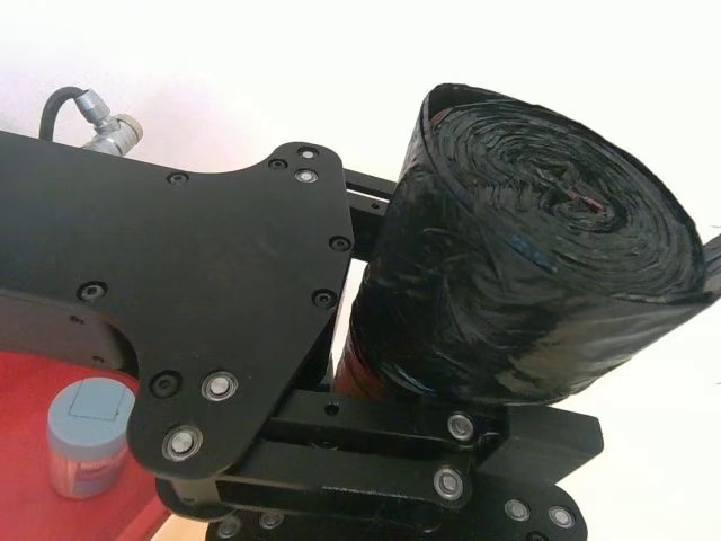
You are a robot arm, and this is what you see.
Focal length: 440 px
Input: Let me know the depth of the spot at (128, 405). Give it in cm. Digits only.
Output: 28.2
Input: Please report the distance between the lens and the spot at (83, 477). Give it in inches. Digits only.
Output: 11.0
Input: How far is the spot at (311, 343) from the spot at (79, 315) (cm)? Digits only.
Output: 4.2
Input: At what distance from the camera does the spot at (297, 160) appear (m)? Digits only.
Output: 0.115
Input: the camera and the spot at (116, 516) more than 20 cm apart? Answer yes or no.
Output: yes
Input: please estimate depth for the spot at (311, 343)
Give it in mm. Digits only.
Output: 79
